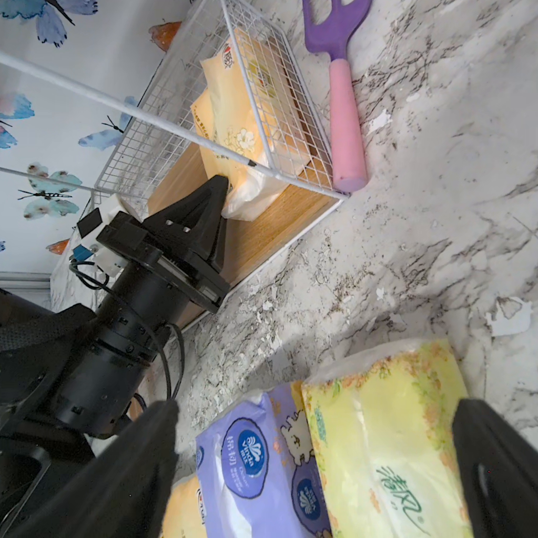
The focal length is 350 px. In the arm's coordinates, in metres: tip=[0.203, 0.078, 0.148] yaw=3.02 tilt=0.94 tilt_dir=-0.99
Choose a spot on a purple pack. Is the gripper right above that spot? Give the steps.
Purple pack: at (257, 469)
Going straight down, the gripper lands at: (478, 360)
Offset right in the image ≈ -0.121 m
Offset up in the image ≈ -0.069 m
Image right, in the arm's axes = (cos(yaw), sin(yaw)) = (cos(3.02), sin(3.02)) = (-0.993, 0.121)
Image up, in the arm's axes = (-sin(yaw), cos(yaw)) = (-0.121, -0.993)
Move = offset right · image right + offset up · image up = -0.121 · (-0.993, 0.121) + (-0.069) · (-0.121, -0.993) = (0.129, 0.054) m
New position = tip + move = (0.203, 0.078) + (0.129, 0.054) = (0.332, 0.132) m
Distance to move = √(0.129² + 0.054²) = 0.140 m
Lined up (within 0.02 m)? 0.140 ≥ 0.02, so no
